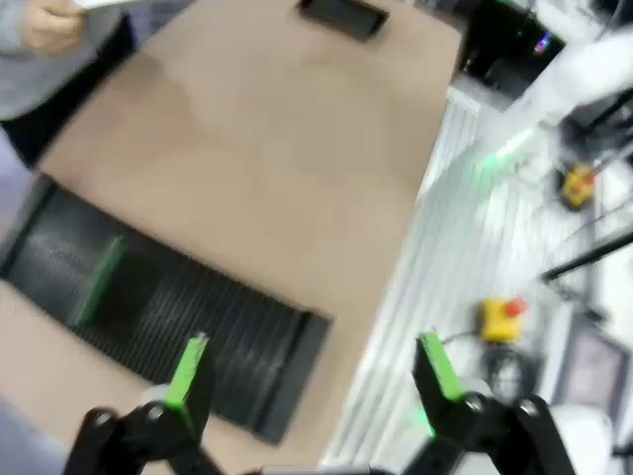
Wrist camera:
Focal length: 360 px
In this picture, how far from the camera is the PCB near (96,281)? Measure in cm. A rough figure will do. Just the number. 38
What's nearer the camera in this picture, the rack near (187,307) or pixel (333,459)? rack near (187,307)
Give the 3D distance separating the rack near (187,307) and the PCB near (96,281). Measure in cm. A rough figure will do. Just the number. 12
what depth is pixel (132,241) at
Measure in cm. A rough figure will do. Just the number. 44
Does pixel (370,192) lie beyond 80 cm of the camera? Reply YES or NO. NO
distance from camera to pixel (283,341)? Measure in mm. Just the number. 435
